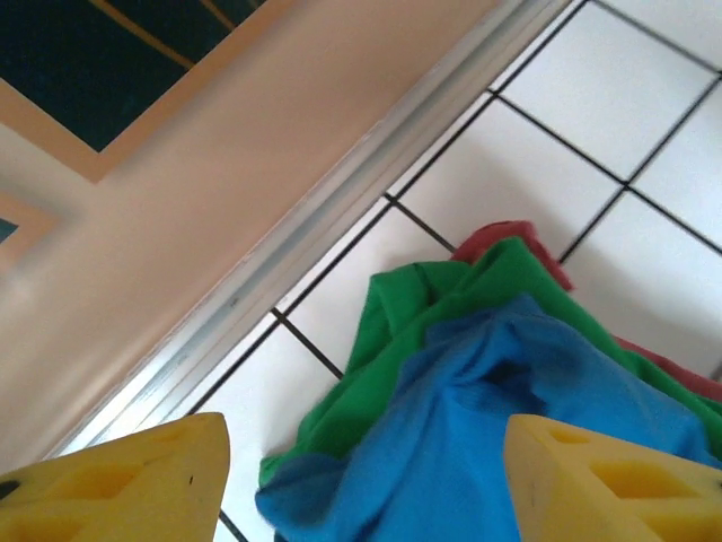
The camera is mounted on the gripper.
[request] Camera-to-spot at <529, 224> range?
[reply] Looks like 25.0 centimeters.
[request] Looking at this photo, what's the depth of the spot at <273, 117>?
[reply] Around 23.2 centimeters.
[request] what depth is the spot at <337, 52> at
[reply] I'd say 23.5 centimeters.
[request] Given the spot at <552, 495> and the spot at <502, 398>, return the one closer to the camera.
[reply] The spot at <552, 495>, I think.
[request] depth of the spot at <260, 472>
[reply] 24.6 centimeters, roughly.
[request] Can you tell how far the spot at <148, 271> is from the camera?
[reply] 23.9 centimeters from the camera.
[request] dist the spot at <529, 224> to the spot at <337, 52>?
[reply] About 14.0 centimeters, straight-line.
